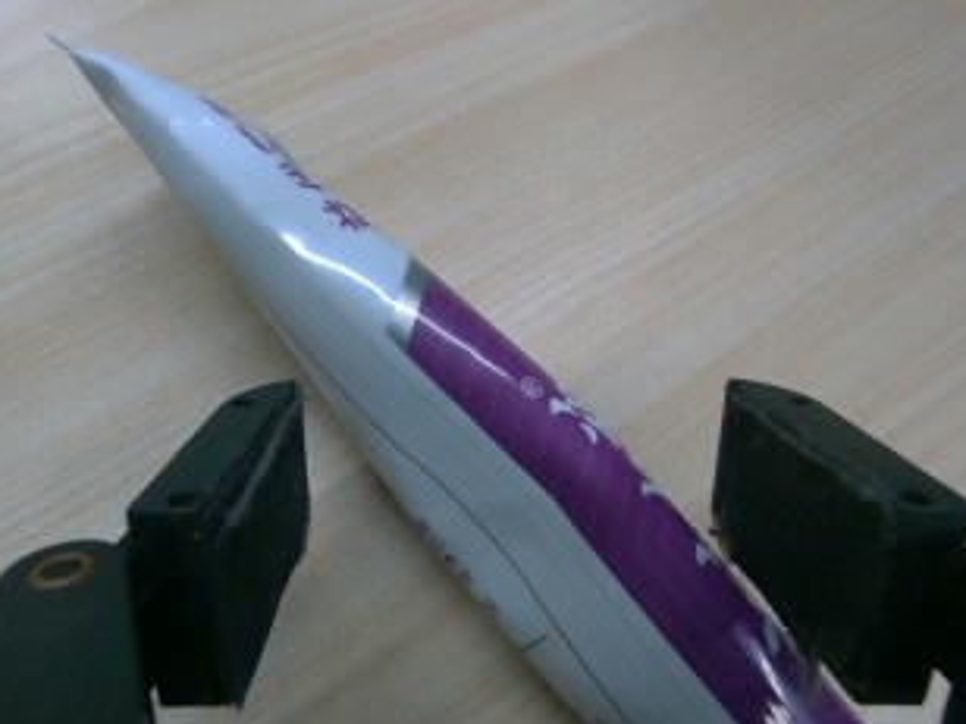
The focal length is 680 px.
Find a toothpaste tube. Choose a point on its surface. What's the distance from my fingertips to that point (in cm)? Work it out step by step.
Where the fingertips would meet: pixel (515, 421), depth: about 11.4 cm
Toothpaste tube: pixel (566, 540), depth: about 9.5 cm
Ahead = object depth - fingertip depth = 9.5 - 11.4 = -1.9 cm
Right of the fingertips: about 0.5 cm
Down from the fingertips: about 1.5 cm
Total distance = sqrt(ahead^2 + right^2 + down^2) = sqrt((-1.9)^2 + 0.5^2 + 1.5^2) = 2.5 cm
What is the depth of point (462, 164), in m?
0.15
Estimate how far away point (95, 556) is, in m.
0.07
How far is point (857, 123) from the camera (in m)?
0.17
